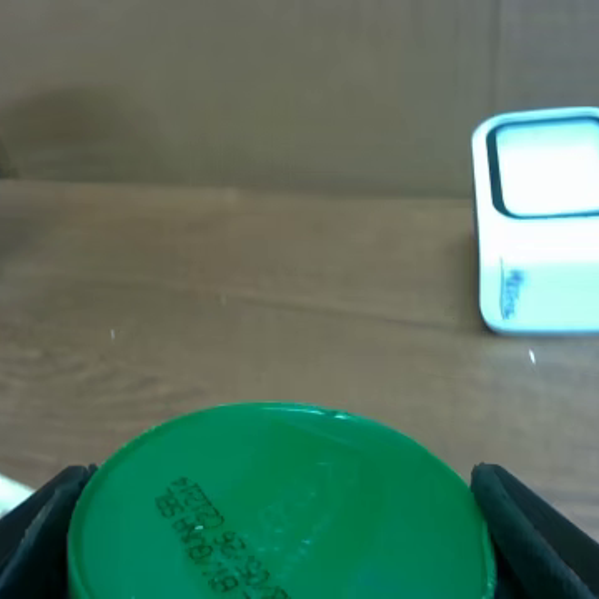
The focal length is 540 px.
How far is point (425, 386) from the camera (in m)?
0.290
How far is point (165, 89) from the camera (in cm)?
52.7
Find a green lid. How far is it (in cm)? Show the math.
Position in the image: (267, 499)
Edges: (80, 501), (473, 501)
Apparent size = 473 - 80 = 393 px
Real size ≈ 5.7 cm
Depth = focal length · real size / apparent size = 540 · 5.7 / 393 = 7.8 cm
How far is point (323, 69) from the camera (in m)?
0.444
